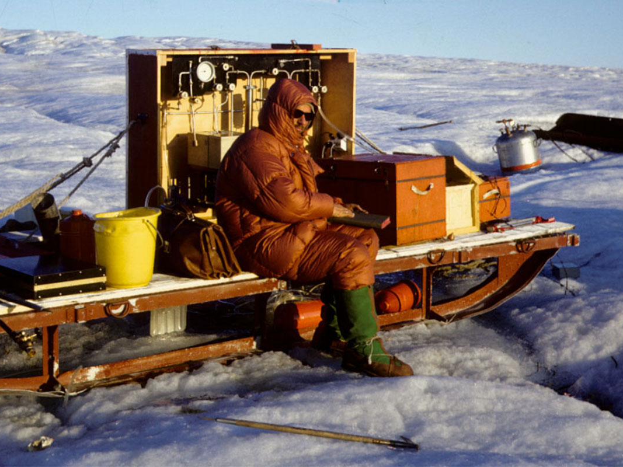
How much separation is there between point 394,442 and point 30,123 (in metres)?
14.5

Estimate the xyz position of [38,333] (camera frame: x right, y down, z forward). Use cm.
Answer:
(-176, 64, 552)

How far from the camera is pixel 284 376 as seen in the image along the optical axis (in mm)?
4896

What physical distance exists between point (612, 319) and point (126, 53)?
12.9 feet

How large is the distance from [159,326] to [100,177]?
7222mm

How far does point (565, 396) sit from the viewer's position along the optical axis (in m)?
4.56

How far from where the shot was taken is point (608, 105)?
854 inches

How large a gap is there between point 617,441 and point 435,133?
527 inches

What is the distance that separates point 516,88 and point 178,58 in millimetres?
23334

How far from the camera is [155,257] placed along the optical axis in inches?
208

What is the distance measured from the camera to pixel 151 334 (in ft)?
17.7

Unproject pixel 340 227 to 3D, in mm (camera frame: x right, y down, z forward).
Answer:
(177, -34, 5199)

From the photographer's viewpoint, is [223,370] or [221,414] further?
[223,370]

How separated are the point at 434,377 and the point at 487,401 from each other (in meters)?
0.34

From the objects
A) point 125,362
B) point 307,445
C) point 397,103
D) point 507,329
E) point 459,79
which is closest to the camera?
point 307,445

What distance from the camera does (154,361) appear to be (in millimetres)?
4806

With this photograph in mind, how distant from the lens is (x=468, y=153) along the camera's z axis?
15.8 meters

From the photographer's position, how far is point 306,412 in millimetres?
4086

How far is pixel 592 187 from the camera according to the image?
1117 cm

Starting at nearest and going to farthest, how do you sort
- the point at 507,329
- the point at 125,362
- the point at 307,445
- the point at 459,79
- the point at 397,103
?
the point at 307,445 → the point at 125,362 → the point at 507,329 → the point at 397,103 → the point at 459,79

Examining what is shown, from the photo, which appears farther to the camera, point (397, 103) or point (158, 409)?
point (397, 103)

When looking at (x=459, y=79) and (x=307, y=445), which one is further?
(x=459, y=79)

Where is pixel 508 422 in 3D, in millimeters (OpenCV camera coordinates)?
(956, 915, 4173)
